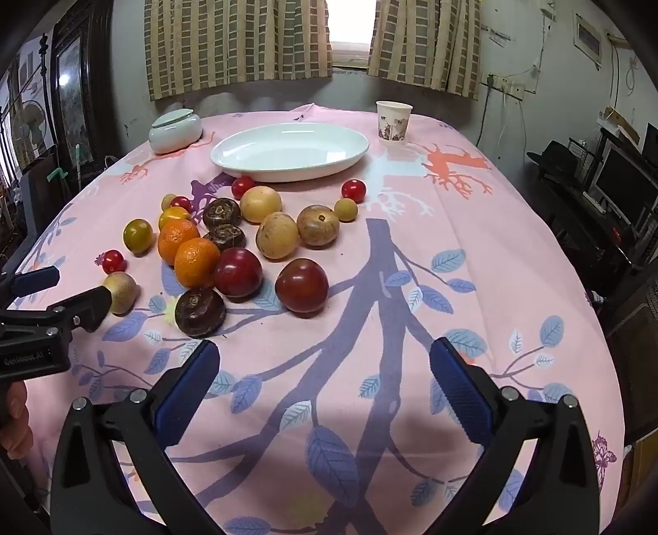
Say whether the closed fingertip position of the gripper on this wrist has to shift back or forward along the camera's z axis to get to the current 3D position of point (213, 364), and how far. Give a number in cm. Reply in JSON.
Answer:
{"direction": "back", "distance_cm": 3.1}

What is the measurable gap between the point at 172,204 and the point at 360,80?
3.298ft

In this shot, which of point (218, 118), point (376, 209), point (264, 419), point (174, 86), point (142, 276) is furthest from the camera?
point (174, 86)

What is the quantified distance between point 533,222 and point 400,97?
0.929 meters

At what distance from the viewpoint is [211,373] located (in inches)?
3.75

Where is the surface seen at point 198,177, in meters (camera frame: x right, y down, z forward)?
(-0.199, -0.142, 0.343)

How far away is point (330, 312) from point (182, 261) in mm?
126

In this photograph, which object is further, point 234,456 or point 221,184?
point 221,184

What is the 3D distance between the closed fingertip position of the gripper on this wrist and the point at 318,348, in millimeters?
47

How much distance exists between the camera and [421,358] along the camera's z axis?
0.163m

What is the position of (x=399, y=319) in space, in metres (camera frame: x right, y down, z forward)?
(0.057, 0.039, 0.187)

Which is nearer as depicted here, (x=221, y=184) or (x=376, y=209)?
(x=376, y=209)

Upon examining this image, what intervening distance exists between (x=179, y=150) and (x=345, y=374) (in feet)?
1.926

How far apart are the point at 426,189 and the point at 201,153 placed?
0.425m

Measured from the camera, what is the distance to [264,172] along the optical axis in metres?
0.283

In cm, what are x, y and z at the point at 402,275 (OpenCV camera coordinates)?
(6.8, 0.6, 21.7)

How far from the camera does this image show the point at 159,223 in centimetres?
23.4

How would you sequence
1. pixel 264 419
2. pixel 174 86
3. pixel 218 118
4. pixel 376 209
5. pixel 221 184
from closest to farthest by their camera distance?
pixel 264 419 → pixel 376 209 → pixel 221 184 → pixel 218 118 → pixel 174 86

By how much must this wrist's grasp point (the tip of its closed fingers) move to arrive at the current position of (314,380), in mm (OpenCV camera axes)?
(-8, 37, 25)

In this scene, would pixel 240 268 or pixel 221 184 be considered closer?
pixel 240 268

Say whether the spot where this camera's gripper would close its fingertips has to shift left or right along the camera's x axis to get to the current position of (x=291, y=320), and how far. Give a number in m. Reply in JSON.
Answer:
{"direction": "left", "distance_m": 0.027}

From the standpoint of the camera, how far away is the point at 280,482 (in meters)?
0.106

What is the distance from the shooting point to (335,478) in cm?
10.9

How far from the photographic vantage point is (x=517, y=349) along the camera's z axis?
157 millimetres

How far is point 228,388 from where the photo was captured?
0.146m

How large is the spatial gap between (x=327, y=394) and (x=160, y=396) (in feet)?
0.359

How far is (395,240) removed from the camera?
24.8 centimetres
